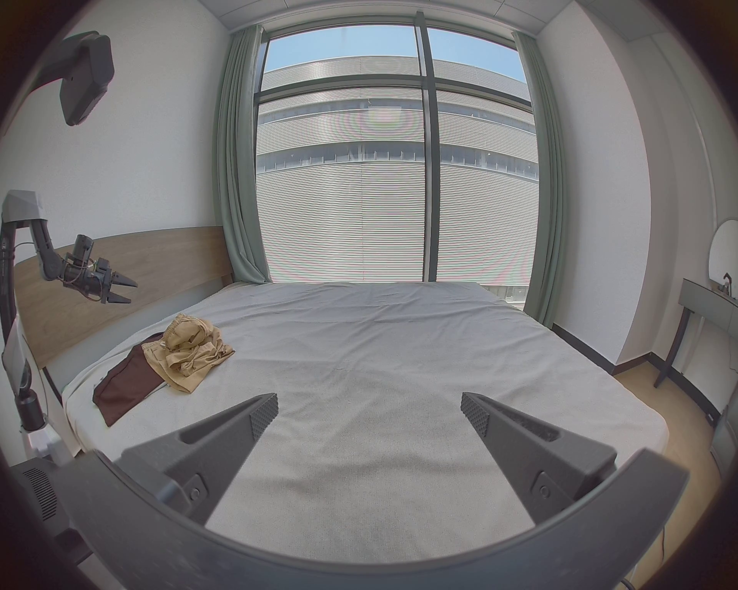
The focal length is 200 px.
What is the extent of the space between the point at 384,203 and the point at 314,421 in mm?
1466

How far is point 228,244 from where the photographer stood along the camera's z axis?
51.21 inches

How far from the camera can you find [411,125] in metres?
1.256

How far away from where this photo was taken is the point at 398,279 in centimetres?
161.2

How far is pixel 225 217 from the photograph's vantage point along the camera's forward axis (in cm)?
123.5

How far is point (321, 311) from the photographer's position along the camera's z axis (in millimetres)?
934

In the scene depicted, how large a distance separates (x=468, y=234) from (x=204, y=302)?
1893 millimetres

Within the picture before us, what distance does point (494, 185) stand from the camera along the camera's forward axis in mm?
1265

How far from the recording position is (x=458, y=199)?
4.318 ft

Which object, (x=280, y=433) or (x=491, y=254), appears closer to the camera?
(x=280, y=433)

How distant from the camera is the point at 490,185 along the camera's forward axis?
4.160ft

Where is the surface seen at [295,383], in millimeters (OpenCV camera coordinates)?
(-188, 230, 471)

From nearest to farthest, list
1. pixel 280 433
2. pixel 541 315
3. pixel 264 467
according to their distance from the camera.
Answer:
1. pixel 264 467
2. pixel 280 433
3. pixel 541 315

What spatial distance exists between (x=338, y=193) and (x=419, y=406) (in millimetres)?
1467

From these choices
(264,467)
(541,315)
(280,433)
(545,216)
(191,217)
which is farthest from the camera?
(541,315)

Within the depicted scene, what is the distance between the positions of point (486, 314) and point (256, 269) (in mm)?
1570

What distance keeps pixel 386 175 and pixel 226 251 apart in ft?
4.614

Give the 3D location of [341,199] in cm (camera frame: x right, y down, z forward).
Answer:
(-20.0, -72.4, 141.6)

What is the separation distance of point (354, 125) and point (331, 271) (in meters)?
1.181

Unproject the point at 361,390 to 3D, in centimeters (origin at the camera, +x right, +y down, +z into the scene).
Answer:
(-1.5, 23.0, 45.4)

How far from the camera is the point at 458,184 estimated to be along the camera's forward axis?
1.283 m

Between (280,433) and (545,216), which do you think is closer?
(280,433)

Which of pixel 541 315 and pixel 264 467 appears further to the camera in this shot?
pixel 541 315
